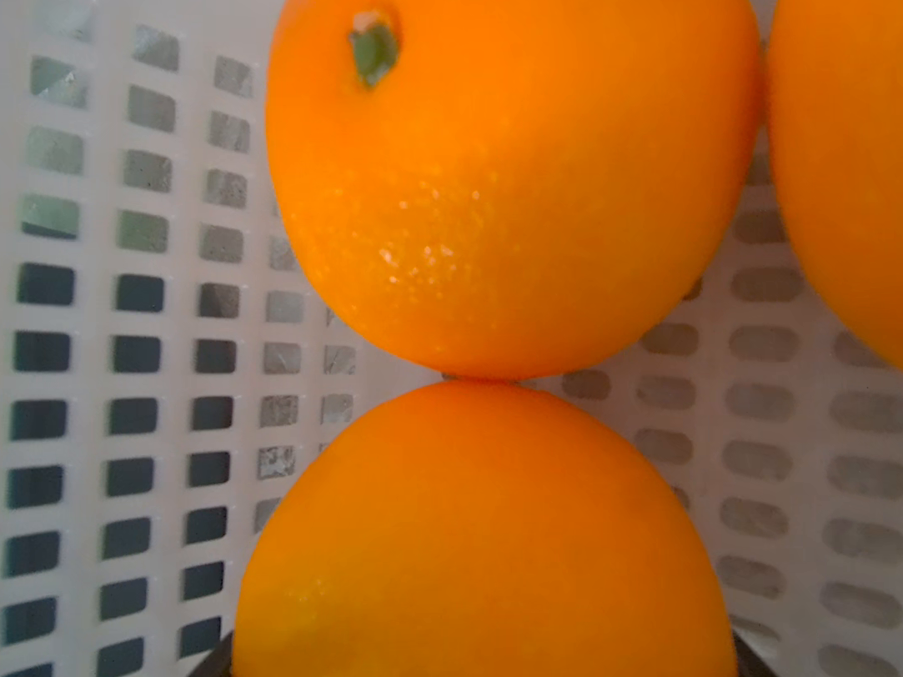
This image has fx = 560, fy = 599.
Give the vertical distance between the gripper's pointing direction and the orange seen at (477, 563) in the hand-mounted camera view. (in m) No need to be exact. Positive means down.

-0.04

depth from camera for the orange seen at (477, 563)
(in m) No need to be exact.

0.06

